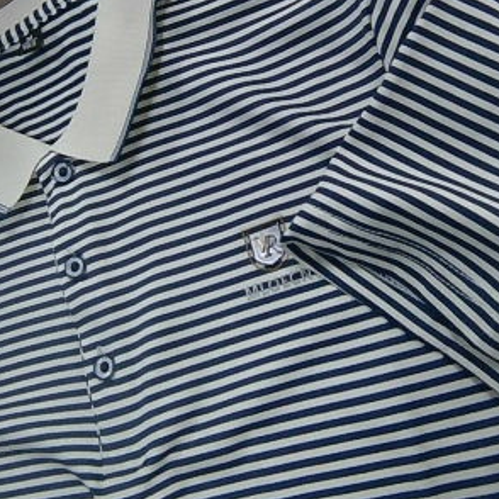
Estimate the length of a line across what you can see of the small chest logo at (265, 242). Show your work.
Actual size ~ 1.9 cm
Endpoints: (264, 226), (268, 268)
Size in the image = sqrt((268 - 264)**2 + (268 - 226)**2) = 42 px
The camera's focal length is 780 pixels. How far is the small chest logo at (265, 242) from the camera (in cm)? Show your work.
Distance from the camera = focal length * actual size / size in the image = 780 * 1.9 / 42 = 35.3 cm
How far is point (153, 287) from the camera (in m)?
0.363
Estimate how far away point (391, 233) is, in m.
0.311
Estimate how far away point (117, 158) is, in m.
0.382
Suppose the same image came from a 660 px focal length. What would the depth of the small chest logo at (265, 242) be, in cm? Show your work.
Distance from the camera = focal length * actual size / size in the image = 660 * 1.9 / 42 = 29.9 cm
